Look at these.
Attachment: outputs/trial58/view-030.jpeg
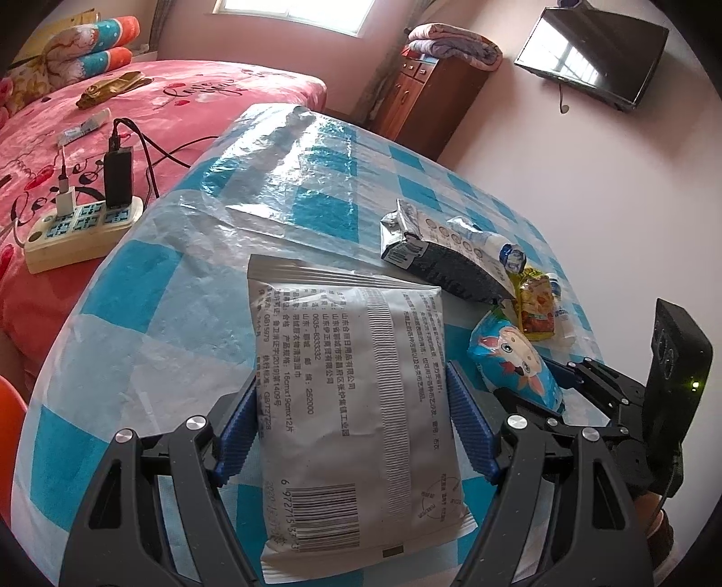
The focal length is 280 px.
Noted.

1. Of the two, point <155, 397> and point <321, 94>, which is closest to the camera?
Point <155, 397>
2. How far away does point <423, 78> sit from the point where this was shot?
46.9 inches
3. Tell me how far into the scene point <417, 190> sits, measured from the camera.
12.8 inches
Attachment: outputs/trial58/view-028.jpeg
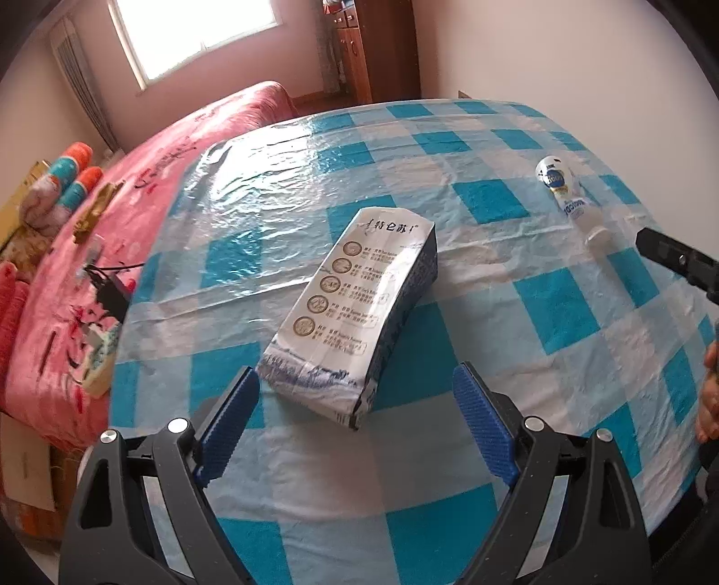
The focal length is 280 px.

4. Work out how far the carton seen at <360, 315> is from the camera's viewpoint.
5.4 inches
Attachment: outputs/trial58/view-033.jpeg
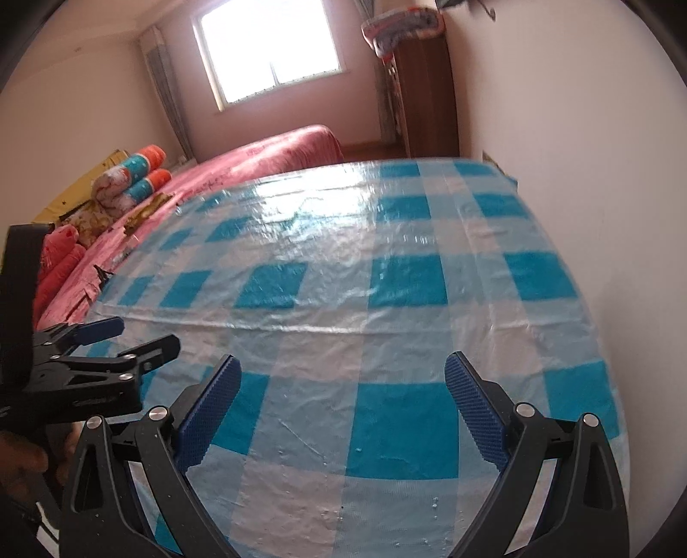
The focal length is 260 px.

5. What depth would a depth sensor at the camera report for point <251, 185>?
16.9 inches
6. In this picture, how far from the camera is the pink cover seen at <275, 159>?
38.5 inches
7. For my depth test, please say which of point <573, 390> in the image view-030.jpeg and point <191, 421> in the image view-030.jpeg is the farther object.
Point <573, 390> in the image view-030.jpeg
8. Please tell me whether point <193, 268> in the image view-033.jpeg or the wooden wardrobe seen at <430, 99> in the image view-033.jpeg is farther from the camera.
The wooden wardrobe seen at <430, 99> in the image view-033.jpeg
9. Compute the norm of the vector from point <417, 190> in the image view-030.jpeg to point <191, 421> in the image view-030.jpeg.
13.1 inches
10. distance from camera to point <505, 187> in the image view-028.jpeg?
8.5 inches
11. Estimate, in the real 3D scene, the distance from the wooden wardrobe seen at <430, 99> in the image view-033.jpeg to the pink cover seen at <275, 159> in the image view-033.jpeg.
37.1 inches
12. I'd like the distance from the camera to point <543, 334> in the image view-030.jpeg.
9.5 inches
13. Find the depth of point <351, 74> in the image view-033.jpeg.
75.5 inches
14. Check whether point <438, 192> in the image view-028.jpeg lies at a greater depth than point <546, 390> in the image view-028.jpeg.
Yes
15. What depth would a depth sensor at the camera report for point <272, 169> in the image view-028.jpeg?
11.0 inches
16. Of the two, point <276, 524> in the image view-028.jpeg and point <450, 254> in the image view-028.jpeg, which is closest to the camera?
Point <276, 524> in the image view-028.jpeg
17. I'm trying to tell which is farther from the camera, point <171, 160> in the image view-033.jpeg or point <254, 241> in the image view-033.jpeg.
Point <171, 160> in the image view-033.jpeg
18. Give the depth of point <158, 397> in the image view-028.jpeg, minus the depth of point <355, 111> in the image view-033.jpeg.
-80.0 inches
